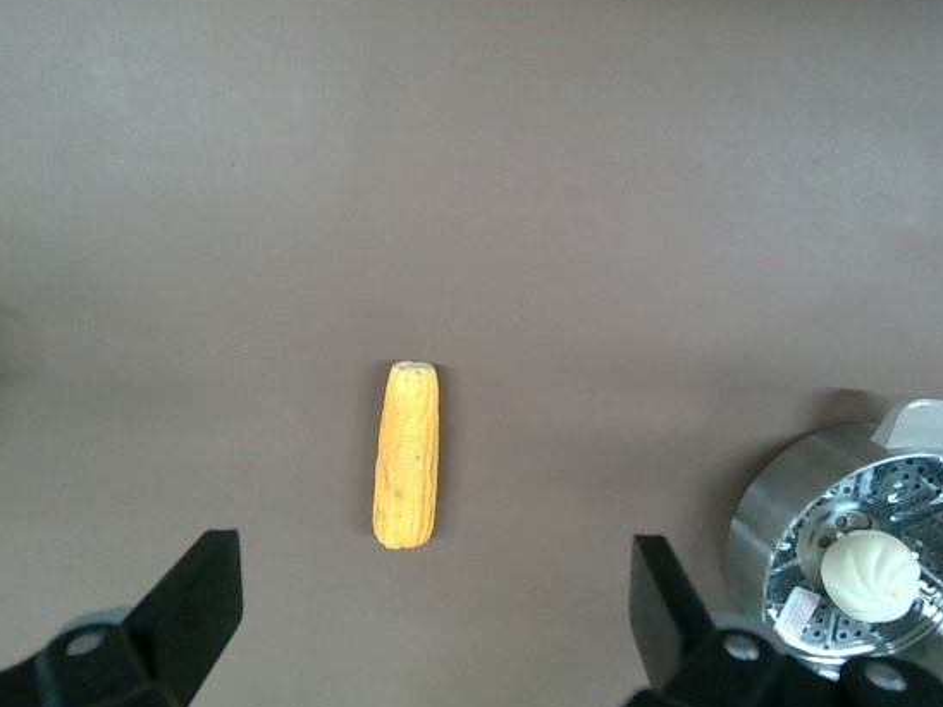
How far does the yellow corn extend at its longest? Roughly is fine.
Answer:
15 cm.
